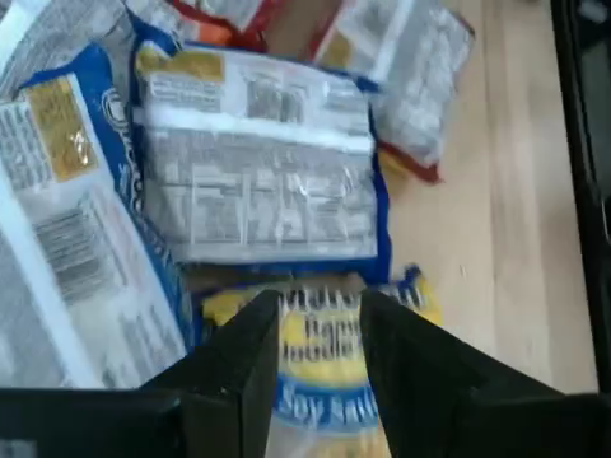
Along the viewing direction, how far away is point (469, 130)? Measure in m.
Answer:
Roughly 0.323 m.
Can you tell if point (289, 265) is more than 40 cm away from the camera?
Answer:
No.
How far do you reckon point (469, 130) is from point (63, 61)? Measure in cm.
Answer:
Roughly 27.6 cm.
